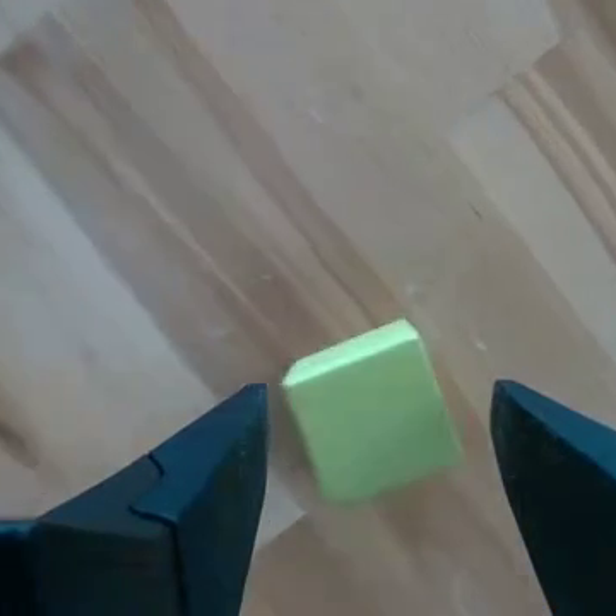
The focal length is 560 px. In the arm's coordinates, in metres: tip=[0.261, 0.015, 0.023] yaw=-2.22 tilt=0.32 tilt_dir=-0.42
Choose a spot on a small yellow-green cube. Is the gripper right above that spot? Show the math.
Small yellow-green cube: pixel (367, 413)
Spot straight below the gripper: (385, 398)
Gap right in the image ~ -0.004 m
Gap up in the image ~ -0.003 m
Image right, in the arm's axes = (cos(yaw), sin(yaw)) = (cos(-2.22), sin(-2.22)) = (-0.605, -0.797)
Image up, in the arm's axes = (-sin(yaw), cos(yaw)) = (0.797, -0.605)
Move = gap right * image right + gap up * image up = -0.004 * (-0.605, -0.797) + (-0.003) * (0.797, -0.605) = (0.000, 0.005) m
Goal = tip + move = (0.261, 0.015) + (0.000, 0.005) = (0.261, 0.020) m
Length of the move = sqrt(0.000**2 + 0.005**2) = 0.005 m
Lined up (within 0.02 m)? 0.005 < 0.02, so yes
